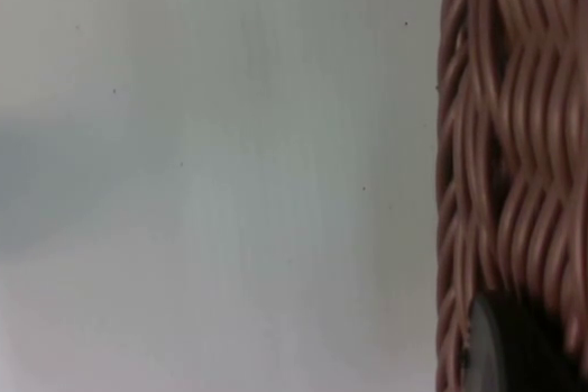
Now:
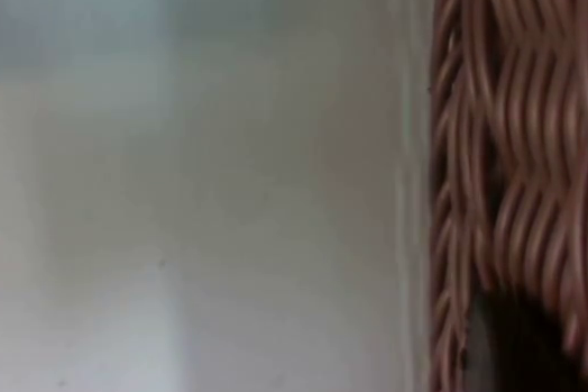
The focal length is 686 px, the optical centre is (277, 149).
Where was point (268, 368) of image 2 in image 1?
out of view
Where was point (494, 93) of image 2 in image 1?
moved
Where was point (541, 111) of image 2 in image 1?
moved
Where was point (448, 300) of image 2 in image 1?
on the gripper
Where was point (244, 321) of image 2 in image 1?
out of view
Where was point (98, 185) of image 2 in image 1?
out of view
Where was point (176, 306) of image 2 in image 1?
out of view
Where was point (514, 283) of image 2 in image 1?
on the gripper
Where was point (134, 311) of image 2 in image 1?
out of view
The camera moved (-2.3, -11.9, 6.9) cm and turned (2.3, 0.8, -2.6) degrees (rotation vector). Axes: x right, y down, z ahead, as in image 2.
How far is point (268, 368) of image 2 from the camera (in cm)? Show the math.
Match in image 1: out of view, so can't triangulate
Estimated depth ~ 15.3 cm
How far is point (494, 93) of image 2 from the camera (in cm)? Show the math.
Match in image 1: it moved, so can't triangulate
Estimated depth ~ 9.6 cm
